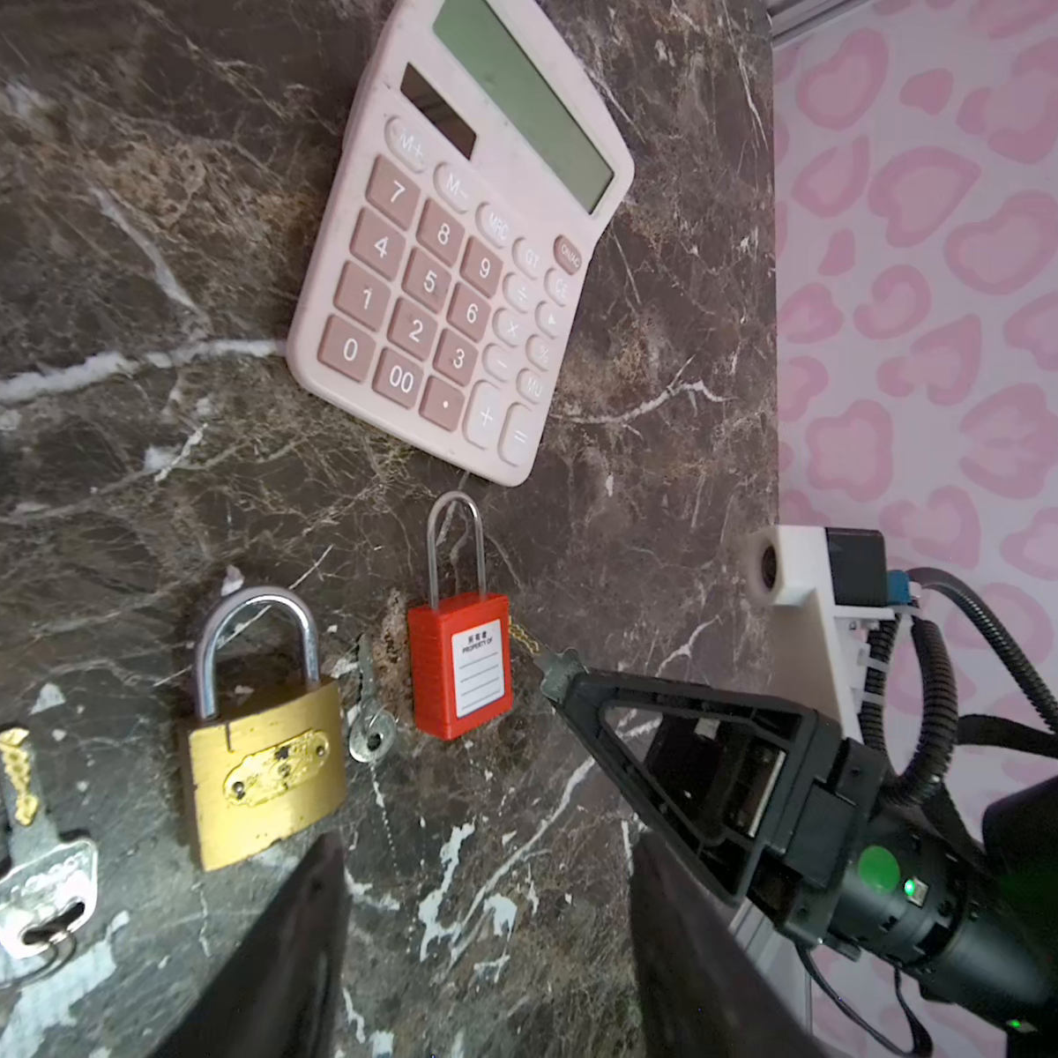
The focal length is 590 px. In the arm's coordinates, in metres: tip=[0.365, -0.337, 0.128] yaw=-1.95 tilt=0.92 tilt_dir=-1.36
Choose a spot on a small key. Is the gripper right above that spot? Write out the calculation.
Small key: pixel (371, 724)
Spot straight below the gripper: (197, 723)
Error right in the image ≈ 0.065 m
Error up in the image ≈ -0.018 m
Image right, in the arm's axes = (cos(yaw), sin(yaw)) = (cos(-1.95), sin(-1.95)) = (-0.370, -0.929)
Image up, in the arm's axes = (-sin(yaw), cos(yaw)) = (0.929, -0.370)
Move = error right · image right + error up · image up = 0.065 · (-0.370, -0.929) + (-0.018) · (0.929, -0.370) = (-0.041, -0.054) m
New position = tip + move = (0.365, -0.337) + (-0.041, -0.054) = (0.324, -0.391) m
Length of the move = √((-0.041)² + (-0.054)²) = 0.068 m
Lined up (within 0.02 m)? 0.068 ≥ 0.02, so no
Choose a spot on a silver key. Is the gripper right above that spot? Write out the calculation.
Silver key: pixel (36, 871)
Spot straight below the gripper: (197, 723)
Error right in the image ≈ -0.035 m
Error up in the image ≈ -0.029 m
Image right, in the arm's axes = (cos(yaw), sin(yaw)) = (cos(-1.95), sin(-1.95)) = (-0.370, -0.929)
Image up, in the arm's axes = (-sin(yaw), cos(yaw)) = (0.929, -0.370)
Move = error right · image right + error up · image up = -0.035 · (-0.370, -0.929) + (-0.029) · (0.929, -0.370) = (-0.014, 0.043) m
New position = tip + move = (0.365, -0.337) + (-0.014, 0.043) = (0.351, -0.294) m
Length of the move = √((-0.014)² + 0.043²) = 0.045 m
Lined up (within 0.02 m)? 0.045 ≥ 0.02, so no
